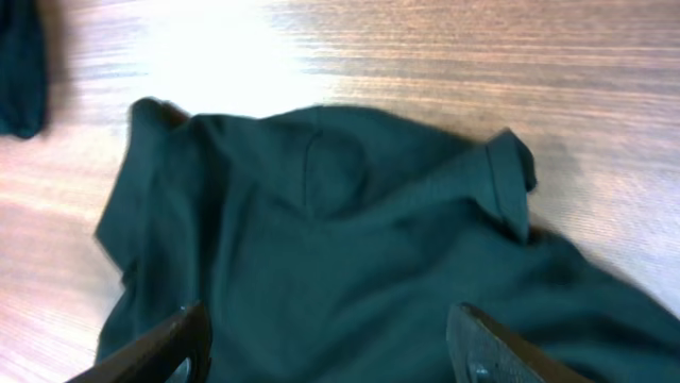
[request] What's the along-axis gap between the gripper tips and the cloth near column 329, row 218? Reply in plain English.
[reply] Roughly 15.9 cm.
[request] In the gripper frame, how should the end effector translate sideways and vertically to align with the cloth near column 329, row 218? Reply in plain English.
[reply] It's 0.6 cm to the left and 5.8 cm down in the gripper's frame.
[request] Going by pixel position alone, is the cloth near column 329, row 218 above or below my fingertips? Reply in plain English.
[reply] The cloth near column 329, row 218 appears above the fingertips in the picture.
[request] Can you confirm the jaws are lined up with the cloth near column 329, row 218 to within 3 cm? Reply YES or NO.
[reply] NO
